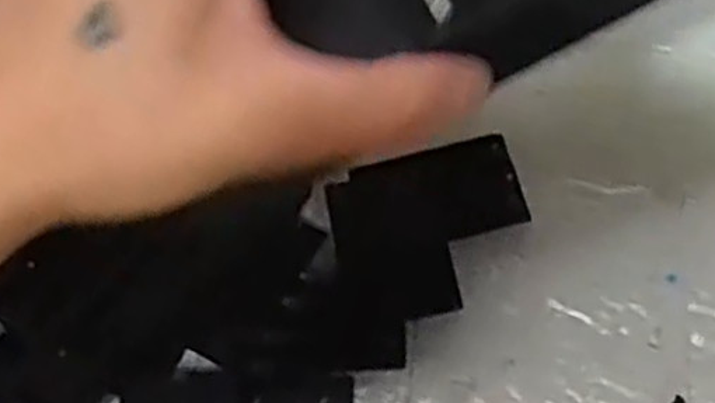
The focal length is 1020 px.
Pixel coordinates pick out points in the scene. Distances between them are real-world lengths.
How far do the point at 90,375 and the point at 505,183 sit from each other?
0.15 meters

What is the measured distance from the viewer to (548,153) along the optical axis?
1.152 feet

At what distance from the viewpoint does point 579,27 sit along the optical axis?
0.787 ft

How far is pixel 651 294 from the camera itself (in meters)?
0.32

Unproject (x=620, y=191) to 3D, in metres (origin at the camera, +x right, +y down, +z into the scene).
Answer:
(0.089, -0.003, 0.343)

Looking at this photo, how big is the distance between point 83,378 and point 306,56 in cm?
14.0

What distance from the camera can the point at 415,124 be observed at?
0.22 metres

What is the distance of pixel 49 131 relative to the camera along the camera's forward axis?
213mm

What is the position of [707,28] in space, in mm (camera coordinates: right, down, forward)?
(128, -63, 370)

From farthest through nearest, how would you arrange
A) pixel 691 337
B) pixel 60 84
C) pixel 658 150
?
pixel 658 150, pixel 691 337, pixel 60 84

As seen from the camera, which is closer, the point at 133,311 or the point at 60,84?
the point at 60,84

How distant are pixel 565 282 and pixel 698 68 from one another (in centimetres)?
9.9

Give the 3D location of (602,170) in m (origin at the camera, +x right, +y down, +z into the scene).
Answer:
(0.084, -0.011, 0.347)

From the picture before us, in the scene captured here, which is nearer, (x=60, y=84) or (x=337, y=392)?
(x=60, y=84)

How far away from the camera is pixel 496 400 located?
0.31 meters

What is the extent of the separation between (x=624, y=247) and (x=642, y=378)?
0.05 m

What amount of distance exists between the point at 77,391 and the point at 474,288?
12.5 cm

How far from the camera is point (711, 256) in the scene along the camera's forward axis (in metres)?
0.33

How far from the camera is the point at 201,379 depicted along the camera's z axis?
32.1 cm

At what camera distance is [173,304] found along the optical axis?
0.33 m

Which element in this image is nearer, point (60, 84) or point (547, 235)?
point (60, 84)

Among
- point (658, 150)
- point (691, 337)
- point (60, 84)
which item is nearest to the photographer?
point (60, 84)

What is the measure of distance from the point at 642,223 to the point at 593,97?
5.1 cm
